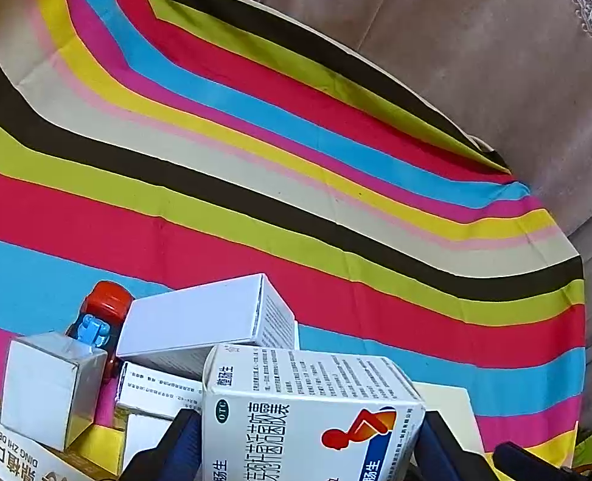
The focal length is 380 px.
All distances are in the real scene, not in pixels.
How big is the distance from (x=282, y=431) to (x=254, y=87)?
52.5cm

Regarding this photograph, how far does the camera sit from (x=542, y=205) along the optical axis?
578mm

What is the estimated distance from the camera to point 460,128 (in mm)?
647

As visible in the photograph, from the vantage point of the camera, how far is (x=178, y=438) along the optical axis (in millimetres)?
86

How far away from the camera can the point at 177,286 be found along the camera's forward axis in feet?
0.815

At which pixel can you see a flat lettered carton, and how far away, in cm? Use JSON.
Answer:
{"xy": [28, 472], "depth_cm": 10.1}

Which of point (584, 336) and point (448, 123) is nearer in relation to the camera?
point (584, 336)

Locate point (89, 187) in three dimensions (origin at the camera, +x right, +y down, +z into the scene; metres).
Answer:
(-0.163, -0.049, 0.269)

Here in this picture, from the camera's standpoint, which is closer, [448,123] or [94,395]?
[94,395]

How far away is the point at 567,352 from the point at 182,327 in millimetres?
472

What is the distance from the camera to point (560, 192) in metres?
0.581

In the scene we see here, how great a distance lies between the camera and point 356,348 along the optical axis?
11.57 inches

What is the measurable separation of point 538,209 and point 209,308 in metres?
0.627

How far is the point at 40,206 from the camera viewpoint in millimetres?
232

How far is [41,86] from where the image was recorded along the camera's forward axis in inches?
11.33

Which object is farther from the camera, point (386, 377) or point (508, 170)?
point (508, 170)

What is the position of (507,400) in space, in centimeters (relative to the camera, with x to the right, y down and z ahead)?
(24.4, 17.2, 35.4)

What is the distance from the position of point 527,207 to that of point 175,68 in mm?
610
